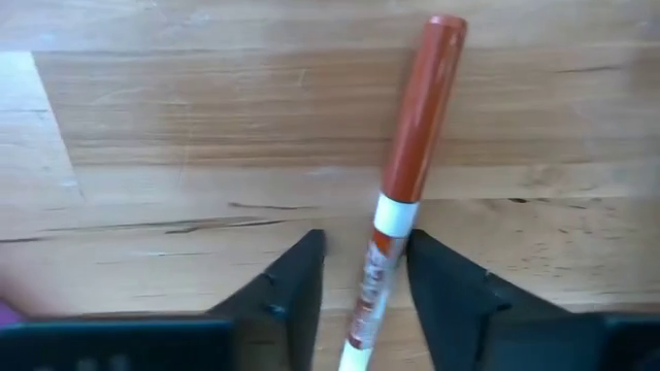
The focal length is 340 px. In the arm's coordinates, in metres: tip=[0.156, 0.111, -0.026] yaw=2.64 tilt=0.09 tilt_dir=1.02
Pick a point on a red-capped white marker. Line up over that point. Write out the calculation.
Red-capped white marker: at (397, 196)
Spot straight below the gripper: (368, 243)
Error right in the picture: about 0.006 m
Error up in the picture: about 0.024 m
Picture right, in the arm's axes = (cos(yaw), sin(yaw)) = (cos(2.64), sin(2.64)) = (-0.877, 0.481)
Picture up, in the arm's axes = (-sin(yaw), cos(yaw)) = (-0.481, -0.877)
Move = error right * picture right + error up * picture up = 0.006 * (-0.877, 0.481) + 0.024 * (-0.481, -0.877) = (-0.017, -0.018) m
New position = tip + move = (0.156, 0.111) + (-0.017, -0.018) = (0.139, 0.093) m
Length of the move = sqrt((-0.017)^2 + (-0.018)^2) = 0.025 m
Lined up before the move (within 0.02 m)? 0.025 >= 0.02, so no
